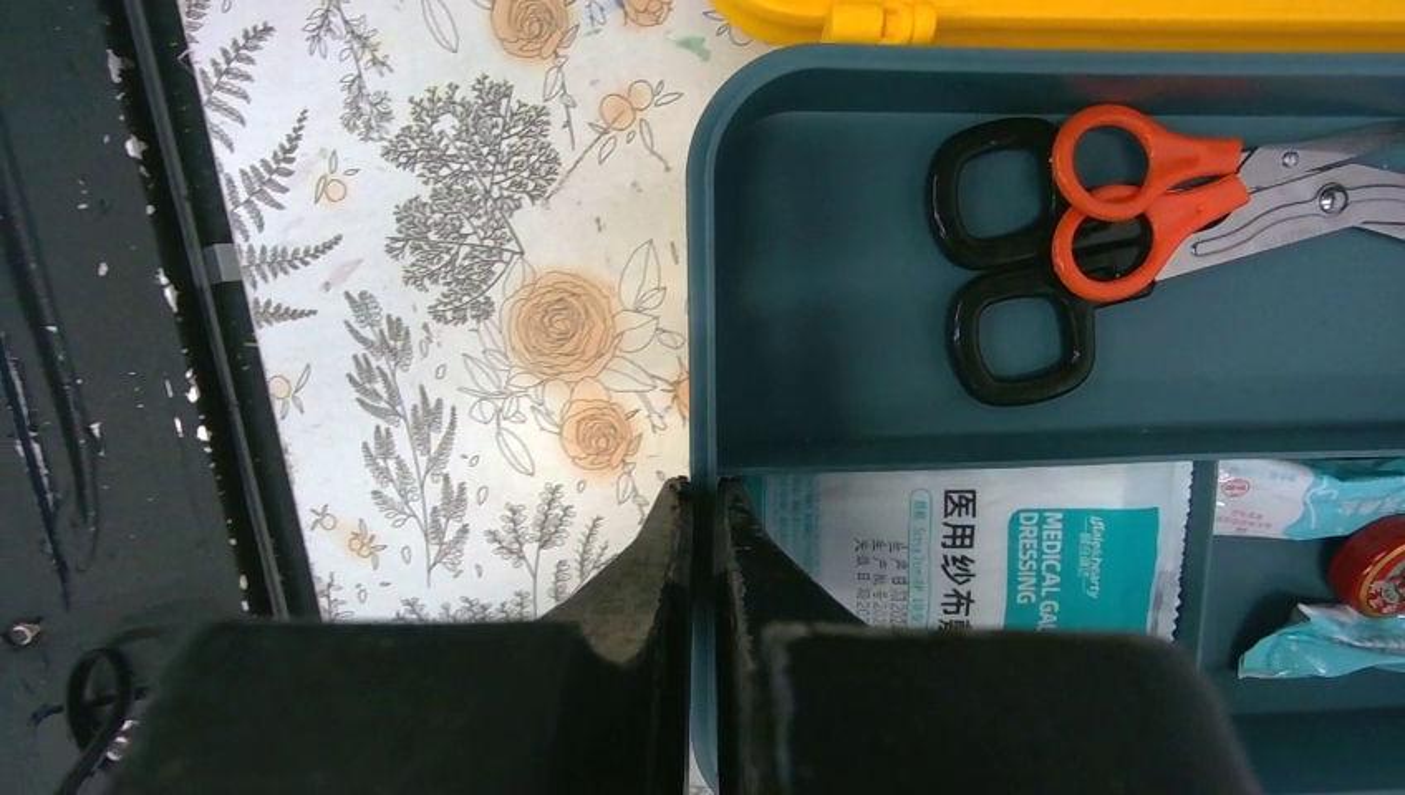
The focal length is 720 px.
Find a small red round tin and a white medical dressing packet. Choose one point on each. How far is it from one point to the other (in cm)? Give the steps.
Small red round tin: at (1371, 565), depth ≈ 16.8 cm
White medical dressing packet: at (994, 539), depth ≈ 16.6 cm
Offset across the image ≈ 9.0 cm
Depth offset = 16.8 - 16.6 = 0.2 cm
Straight-line distance = √(offset across the image² + depth offset²) = √(9.0² + 0.2²) = 9.0 cm
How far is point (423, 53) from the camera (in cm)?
24.4
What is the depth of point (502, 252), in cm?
25.5
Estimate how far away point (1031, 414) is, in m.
0.168
